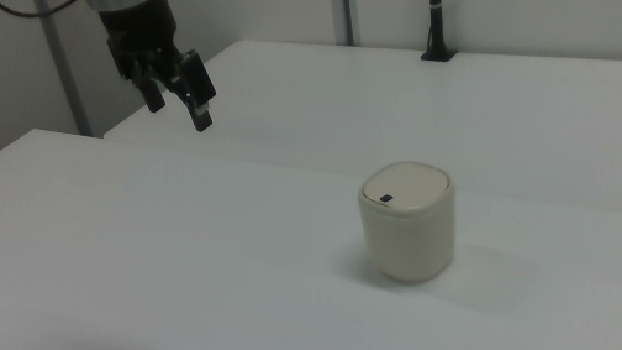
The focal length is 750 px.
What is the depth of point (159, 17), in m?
0.814
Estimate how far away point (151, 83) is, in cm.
93.1
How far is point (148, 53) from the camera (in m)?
0.850
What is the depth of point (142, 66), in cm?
87.3
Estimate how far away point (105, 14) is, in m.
0.813
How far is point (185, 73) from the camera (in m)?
0.823
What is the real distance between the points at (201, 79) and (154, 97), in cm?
12.7
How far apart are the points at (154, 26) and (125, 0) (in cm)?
4.6
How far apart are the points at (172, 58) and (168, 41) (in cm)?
1.9
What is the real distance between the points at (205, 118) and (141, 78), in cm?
9.6
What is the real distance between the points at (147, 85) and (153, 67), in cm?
8.4
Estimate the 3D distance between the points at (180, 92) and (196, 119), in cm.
4.0
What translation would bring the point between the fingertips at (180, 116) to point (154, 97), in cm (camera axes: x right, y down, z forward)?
-3.5, -2.7, 1.4
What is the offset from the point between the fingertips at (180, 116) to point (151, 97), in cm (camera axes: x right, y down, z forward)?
-3.9, -2.6, 1.0
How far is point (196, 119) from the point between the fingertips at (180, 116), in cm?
5.3
